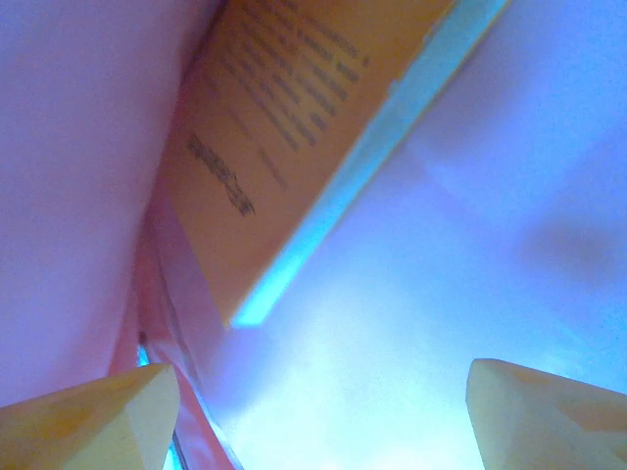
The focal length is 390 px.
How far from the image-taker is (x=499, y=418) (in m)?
0.08

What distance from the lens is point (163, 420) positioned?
0.09 m

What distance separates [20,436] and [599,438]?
9.3 cm

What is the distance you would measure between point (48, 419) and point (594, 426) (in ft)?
0.32

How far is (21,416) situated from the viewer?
2.65 inches

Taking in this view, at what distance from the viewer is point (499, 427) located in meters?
0.08

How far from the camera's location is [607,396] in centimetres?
6.8

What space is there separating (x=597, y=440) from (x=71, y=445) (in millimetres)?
80

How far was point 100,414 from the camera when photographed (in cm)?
6.7

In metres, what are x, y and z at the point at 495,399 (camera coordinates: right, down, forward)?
(0.038, 0.033, 0.079)

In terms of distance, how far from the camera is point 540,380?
7.7 cm

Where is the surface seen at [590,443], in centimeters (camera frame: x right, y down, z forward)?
(4.1, 3.0, 5.7)

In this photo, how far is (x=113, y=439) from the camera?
6.7 cm

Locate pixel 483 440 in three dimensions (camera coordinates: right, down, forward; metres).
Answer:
(0.039, 0.046, 0.087)

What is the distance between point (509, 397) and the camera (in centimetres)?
7.4
